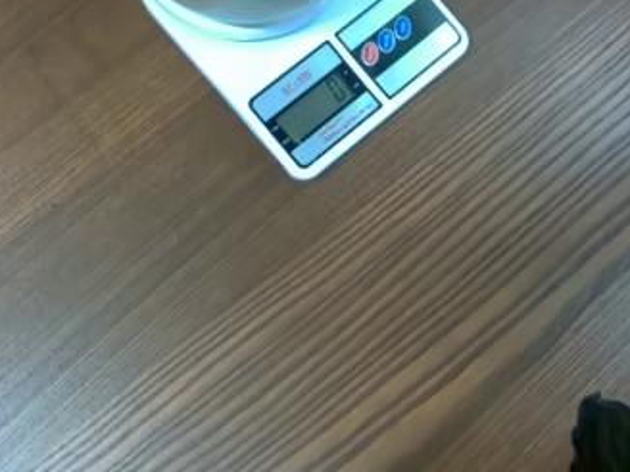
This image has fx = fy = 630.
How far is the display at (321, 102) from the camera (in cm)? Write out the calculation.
Actual size ≈ 5.1 cm
Edges: (286, 131), (347, 81)
Size in pixels = √((347 − 286)² + (131 − 81)²) = 79 px
Distance from the camera = focal length × actual size ÷ size in pixels = 630 × 5.1 ÷ 79 = 40.7 cm
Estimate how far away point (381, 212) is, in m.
0.400
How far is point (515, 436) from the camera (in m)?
0.377
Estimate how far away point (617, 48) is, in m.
0.431
